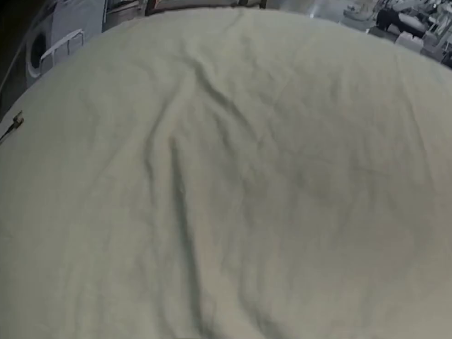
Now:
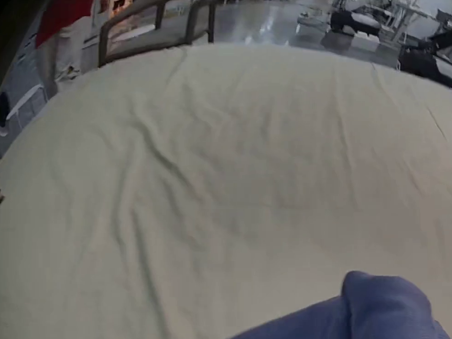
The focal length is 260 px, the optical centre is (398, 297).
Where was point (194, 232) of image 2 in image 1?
[249, 175]
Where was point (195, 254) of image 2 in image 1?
[248, 199]
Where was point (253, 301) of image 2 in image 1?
[319, 267]
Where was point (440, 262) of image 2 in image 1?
out of view
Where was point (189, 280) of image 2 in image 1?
[237, 228]
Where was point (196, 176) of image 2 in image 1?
[257, 118]
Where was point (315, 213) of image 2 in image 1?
[392, 184]
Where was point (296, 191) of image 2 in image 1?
[372, 158]
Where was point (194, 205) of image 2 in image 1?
[252, 146]
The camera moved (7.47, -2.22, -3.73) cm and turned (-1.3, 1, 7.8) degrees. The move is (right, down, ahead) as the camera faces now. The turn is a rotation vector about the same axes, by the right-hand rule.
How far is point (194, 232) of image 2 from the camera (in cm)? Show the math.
Same point in image 1: (249, 175)
Lens distortion: too large to triangulate
Depth by eye ≈ 22.1 cm
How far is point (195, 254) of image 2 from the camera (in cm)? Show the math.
Same point in image 1: (248, 199)
Lens distortion: too large to triangulate
Depth by eye ≈ 21.4 cm
